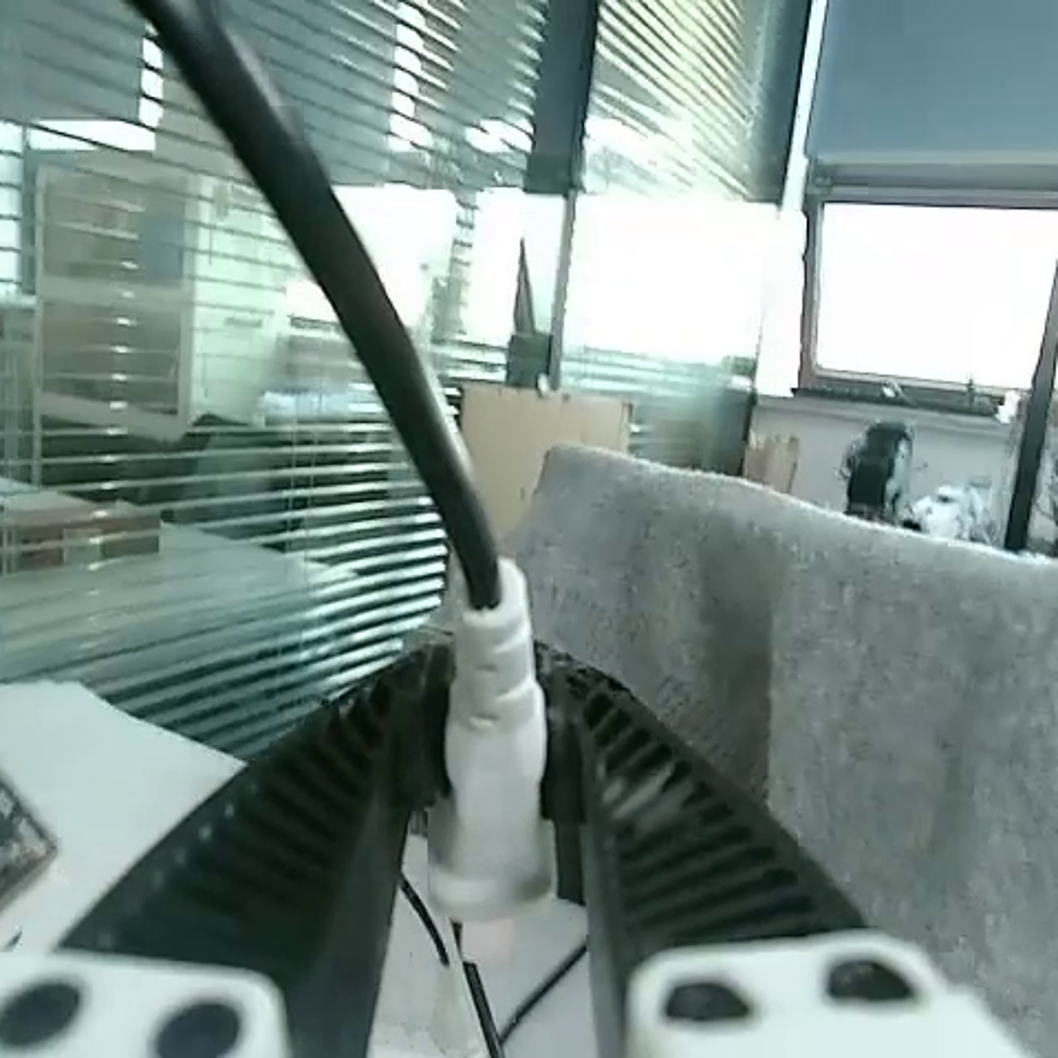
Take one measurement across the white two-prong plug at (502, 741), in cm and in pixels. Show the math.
Actual size: about 1.2 cm
Edge pixels: (446, 741), (545, 741)
Apparent size = 545 - 446 = 99 px
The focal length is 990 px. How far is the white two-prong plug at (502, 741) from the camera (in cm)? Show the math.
Distance = focal length * actual size / apparent size = 990 * 1.2 / 99 = 12.0 cm
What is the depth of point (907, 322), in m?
2.611
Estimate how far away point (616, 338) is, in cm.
168.3
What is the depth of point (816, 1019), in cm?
7.0
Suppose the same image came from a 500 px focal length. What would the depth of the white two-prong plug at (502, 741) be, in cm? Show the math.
Distance = focal length * actual size / apparent size = 500 * 1.2 / 99 = 6.1 cm
